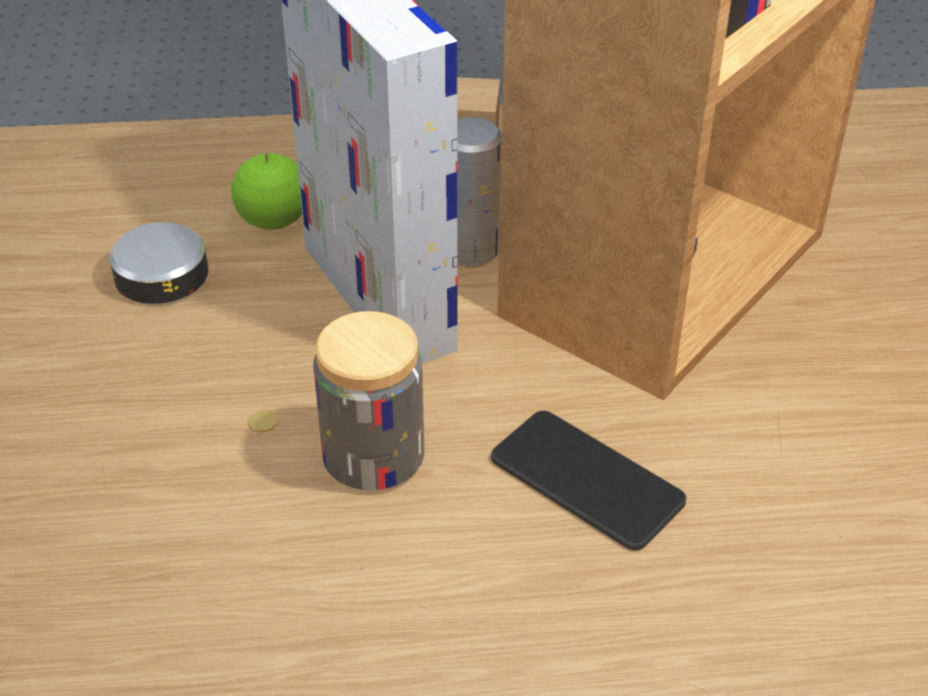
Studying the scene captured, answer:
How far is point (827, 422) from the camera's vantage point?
1.093m

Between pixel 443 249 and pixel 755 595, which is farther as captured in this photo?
pixel 443 249

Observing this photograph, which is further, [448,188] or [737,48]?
[448,188]

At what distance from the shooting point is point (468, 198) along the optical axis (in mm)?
1184

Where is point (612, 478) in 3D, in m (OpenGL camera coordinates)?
(0.115, -0.101, -1.037)

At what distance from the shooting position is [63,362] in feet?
3.758

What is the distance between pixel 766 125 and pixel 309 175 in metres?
0.420

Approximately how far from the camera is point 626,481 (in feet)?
3.394

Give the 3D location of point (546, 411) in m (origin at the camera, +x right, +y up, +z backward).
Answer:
(0.068, -0.052, -1.090)

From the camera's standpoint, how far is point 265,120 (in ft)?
4.675

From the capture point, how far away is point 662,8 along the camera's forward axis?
89.9 centimetres

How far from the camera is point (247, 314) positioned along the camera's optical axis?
1.191m

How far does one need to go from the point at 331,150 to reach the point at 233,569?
351mm

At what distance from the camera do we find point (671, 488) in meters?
1.030

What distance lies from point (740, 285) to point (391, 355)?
383 mm

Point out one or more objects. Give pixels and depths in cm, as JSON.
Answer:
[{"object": "box", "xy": [379, 158], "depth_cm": 101.0}]

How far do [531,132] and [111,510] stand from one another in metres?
0.435

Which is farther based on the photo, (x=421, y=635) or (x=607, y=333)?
(x=607, y=333)
